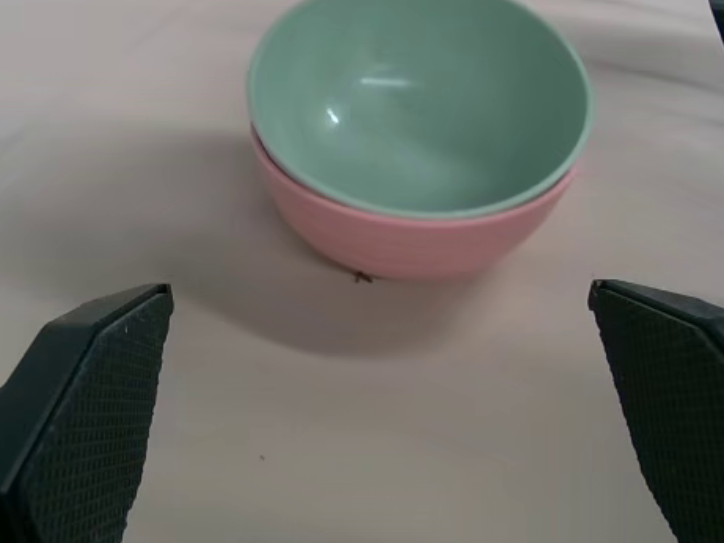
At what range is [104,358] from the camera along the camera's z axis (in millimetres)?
74

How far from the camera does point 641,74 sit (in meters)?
0.406

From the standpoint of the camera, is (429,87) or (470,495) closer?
(470,495)

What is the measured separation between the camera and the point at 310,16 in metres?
0.262

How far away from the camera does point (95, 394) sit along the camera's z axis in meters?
0.070

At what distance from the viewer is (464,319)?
24.7cm

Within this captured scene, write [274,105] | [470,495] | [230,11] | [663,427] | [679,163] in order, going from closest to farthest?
[663,427] < [470,495] < [274,105] < [679,163] < [230,11]

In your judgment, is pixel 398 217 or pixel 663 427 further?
pixel 398 217

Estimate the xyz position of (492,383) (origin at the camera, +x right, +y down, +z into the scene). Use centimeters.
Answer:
(4.6, 4.0, 22.6)

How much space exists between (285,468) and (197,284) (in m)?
0.090

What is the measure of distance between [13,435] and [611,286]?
3.41 inches

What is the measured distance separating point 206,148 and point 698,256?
0.241 metres

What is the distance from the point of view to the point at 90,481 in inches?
2.72

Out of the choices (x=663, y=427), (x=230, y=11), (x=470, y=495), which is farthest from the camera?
(x=230, y=11)

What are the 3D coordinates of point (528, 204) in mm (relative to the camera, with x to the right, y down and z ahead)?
(56, -23, 214)

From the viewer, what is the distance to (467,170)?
0.285m

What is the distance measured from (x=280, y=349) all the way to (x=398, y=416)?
0.051 metres

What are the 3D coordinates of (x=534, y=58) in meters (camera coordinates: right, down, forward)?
(0.072, -0.090, 0.262)

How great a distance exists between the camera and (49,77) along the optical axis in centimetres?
37.6

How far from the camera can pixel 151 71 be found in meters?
0.380

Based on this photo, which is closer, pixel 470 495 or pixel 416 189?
pixel 470 495

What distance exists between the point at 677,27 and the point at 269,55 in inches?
14.03

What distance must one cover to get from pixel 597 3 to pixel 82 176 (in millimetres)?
409
